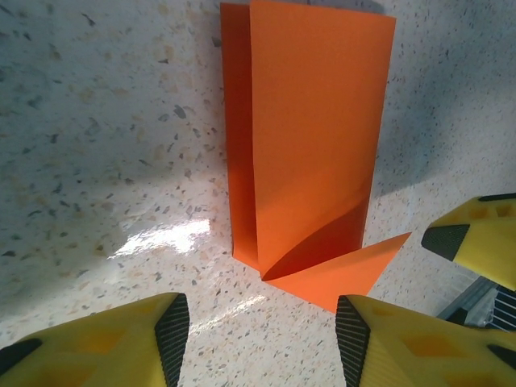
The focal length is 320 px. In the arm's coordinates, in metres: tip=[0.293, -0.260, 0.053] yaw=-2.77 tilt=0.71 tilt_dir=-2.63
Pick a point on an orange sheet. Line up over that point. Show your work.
Orange sheet: at (307, 68)
Where the gripper would land: (192, 249)
Gap right in the picture ≈ 0.045 m
Gap up in the picture ≈ 0.066 m
Picture right, in the arm's axes = (cos(yaw), sin(yaw)) = (cos(-2.77), sin(-2.77)) = (-0.932, -0.363)
Picture up, in the arm's axes = (-sin(yaw), cos(yaw)) = (0.363, -0.932)
Move = gap right × picture right + gap up × picture up = 0.045 × (-0.932, -0.363) + 0.066 × (0.363, -0.932) = (-0.018, -0.078) m
New position = tip + move = (0.293, -0.260) + (-0.018, -0.078) = (0.275, -0.338) m
Length of the move = √((-0.018)² + (-0.078)²) = 0.080 m
Lined up before moving (within 0.02 m)? 0.080 ≥ 0.02, so no
